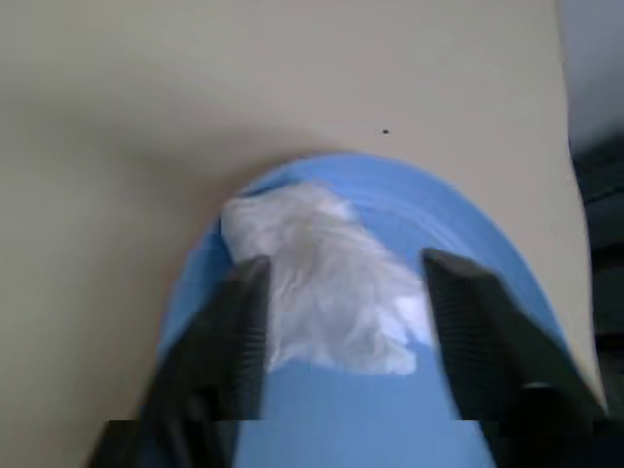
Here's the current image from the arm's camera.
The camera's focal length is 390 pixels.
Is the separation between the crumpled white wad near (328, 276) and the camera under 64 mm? no
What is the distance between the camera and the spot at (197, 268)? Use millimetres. 136 mm
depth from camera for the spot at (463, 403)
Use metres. 0.081 m
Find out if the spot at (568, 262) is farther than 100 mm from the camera yes
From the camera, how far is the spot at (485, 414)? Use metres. 0.074 m
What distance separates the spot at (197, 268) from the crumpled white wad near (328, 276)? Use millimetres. 46 mm
